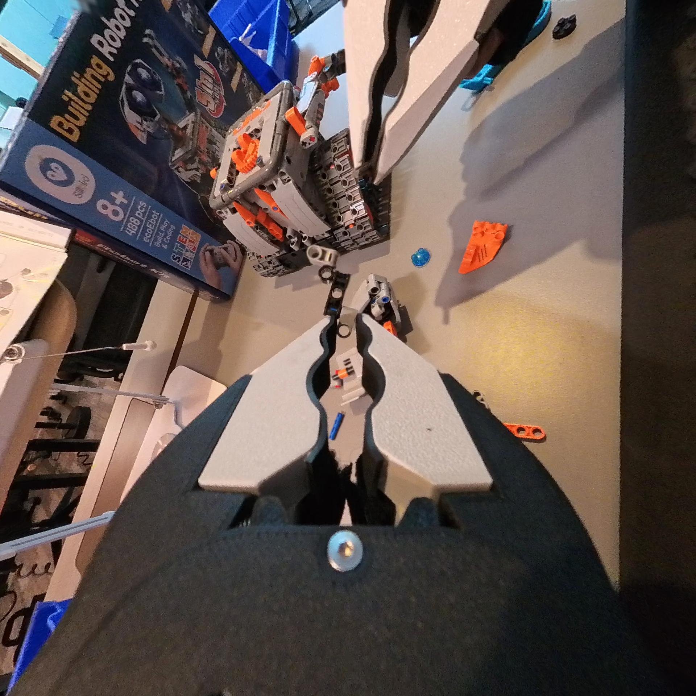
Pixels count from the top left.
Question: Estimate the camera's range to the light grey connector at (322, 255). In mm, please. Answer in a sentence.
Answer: Measured from the camera, the light grey connector at (322, 255) is 142 millimetres away.

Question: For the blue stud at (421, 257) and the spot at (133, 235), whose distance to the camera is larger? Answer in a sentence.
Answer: Of the blue stud at (421, 257) and the spot at (133, 235), the one sitting further away is the spot at (133, 235).

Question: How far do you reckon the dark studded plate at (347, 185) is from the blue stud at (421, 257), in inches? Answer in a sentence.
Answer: The dark studded plate at (347, 185) and the blue stud at (421, 257) sit about 3.4 inches from each other.

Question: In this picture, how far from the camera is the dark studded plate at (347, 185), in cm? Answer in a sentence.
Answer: The dark studded plate at (347, 185) lies at roughly 24.6 centimetres from the camera.

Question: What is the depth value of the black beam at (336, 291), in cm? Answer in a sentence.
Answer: The camera is separated from the black beam at (336, 291) by 15.0 centimetres.

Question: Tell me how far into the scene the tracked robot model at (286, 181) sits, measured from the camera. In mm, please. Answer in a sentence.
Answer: Looking through the camera, the tracked robot model at (286, 181) is about 227 millimetres away.

